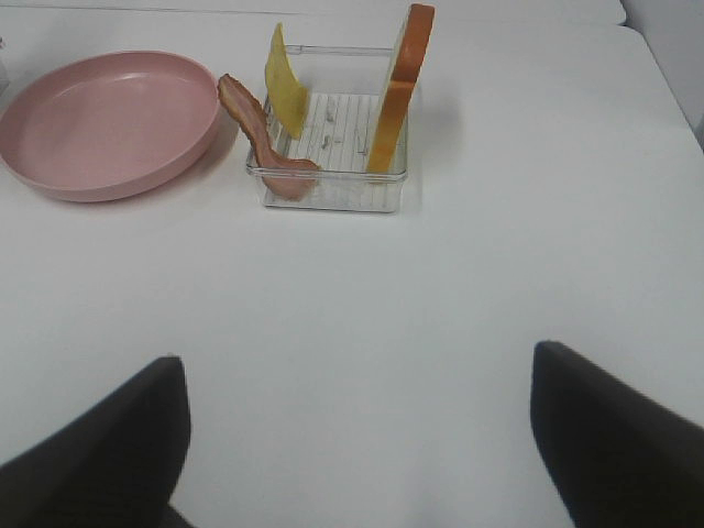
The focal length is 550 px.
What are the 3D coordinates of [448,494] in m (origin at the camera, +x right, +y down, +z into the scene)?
(0.057, 0.149, 0.329)

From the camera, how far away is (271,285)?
42.8 cm

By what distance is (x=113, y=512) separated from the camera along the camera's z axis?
0.279 feet

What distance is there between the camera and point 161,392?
103 mm

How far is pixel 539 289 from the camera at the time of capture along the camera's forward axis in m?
0.42

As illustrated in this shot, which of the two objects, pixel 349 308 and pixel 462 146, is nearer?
pixel 349 308

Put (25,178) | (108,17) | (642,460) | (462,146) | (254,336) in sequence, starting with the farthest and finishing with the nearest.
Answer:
(108,17)
(462,146)
(25,178)
(254,336)
(642,460)

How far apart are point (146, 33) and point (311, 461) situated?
55.4 centimetres

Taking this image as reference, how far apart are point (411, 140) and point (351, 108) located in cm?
7.8

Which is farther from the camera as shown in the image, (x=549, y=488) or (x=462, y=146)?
(x=462, y=146)

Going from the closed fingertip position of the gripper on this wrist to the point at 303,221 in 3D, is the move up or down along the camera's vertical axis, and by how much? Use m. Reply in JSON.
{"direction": "up", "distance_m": 0.050}

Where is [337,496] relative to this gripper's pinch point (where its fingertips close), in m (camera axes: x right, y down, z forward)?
(-0.009, 0.119, 0.208)

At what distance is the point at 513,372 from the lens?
0.38 metres

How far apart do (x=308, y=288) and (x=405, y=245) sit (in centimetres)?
8.8

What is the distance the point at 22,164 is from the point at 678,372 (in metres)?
0.56

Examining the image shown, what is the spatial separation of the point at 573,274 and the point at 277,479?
267 millimetres

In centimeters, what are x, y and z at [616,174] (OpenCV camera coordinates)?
(24.1, -6.3, 50.4)

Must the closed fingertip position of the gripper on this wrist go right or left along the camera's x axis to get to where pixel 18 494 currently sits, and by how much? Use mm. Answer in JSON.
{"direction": "left", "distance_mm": 42}

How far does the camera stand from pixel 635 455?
0.08 meters

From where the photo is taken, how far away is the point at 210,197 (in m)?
0.49

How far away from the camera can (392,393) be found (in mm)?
370

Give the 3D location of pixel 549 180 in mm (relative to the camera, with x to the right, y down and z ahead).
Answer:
(178, -56, 499)

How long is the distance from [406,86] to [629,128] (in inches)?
10.31

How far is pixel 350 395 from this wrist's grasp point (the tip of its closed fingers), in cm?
25.9

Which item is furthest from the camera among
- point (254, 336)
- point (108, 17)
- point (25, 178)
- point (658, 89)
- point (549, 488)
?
point (108, 17)

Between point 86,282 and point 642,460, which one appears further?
point 86,282

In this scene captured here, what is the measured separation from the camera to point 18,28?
26.74 inches
